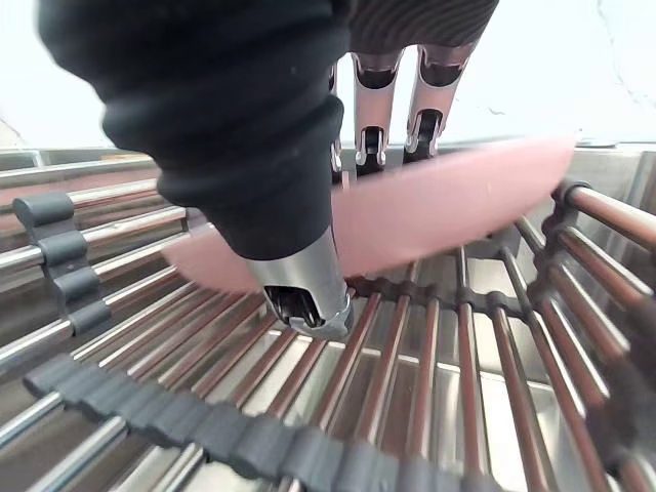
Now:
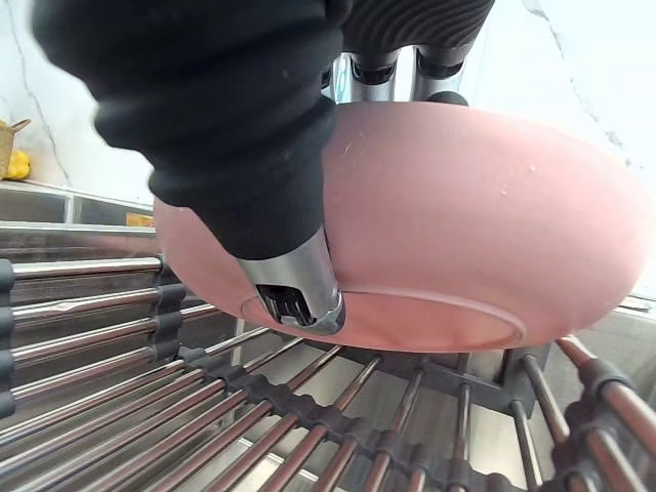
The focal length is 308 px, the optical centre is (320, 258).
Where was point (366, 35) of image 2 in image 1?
on the gripper
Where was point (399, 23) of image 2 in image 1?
on the gripper
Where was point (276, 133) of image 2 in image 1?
on the gripper
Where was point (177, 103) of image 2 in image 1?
on the gripper
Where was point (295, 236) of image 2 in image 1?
on the gripper
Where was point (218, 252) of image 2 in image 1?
hidden
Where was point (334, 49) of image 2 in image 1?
on the gripper
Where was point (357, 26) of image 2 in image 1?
on the gripper
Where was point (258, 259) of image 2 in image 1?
on the gripper
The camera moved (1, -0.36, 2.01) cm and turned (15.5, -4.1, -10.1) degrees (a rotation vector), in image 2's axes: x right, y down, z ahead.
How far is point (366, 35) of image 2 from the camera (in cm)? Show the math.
In image 1: it moves with the camera, so can't triangulate
Estimated depth ~ 7.4 cm
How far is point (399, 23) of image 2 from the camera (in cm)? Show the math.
In image 1: it moves with the camera, so can't triangulate
Estimated depth ~ 6.9 cm
